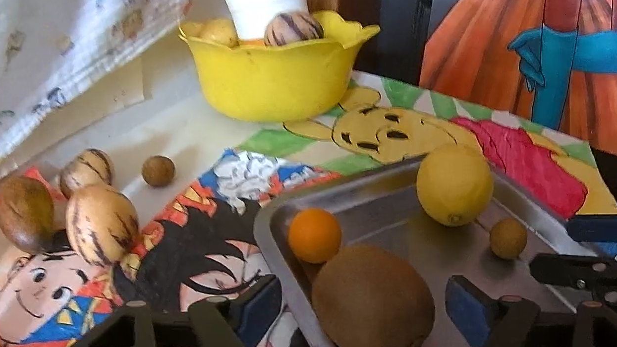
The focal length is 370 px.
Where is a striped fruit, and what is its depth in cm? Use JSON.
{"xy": [287, 28], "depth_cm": 28.9}
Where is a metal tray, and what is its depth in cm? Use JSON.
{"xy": [375, 207], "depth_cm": 27.9}
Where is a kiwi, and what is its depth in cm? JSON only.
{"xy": [372, 303], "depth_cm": 15.7}
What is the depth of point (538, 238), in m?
0.257
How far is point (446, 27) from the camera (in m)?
0.643
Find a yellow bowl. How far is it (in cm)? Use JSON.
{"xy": [295, 82], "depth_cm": 33.1}
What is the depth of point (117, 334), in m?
0.071
